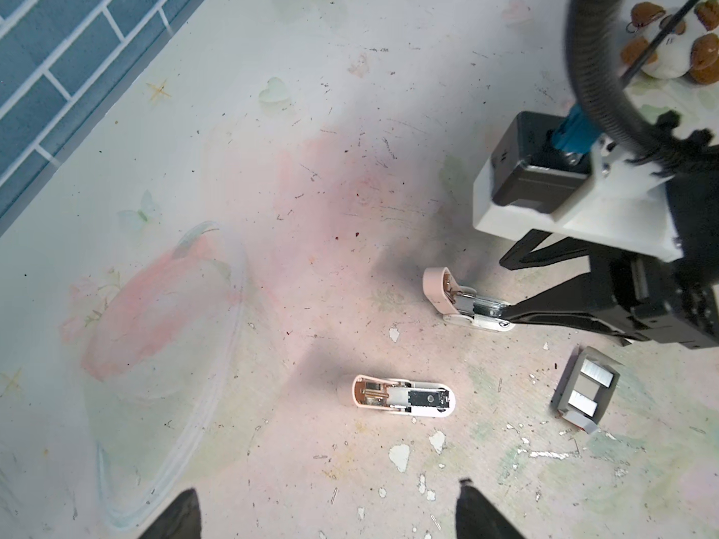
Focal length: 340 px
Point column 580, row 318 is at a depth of 22.3cm.
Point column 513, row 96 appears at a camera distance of 41.2cm.
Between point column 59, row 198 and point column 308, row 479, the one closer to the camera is point column 308, row 479.
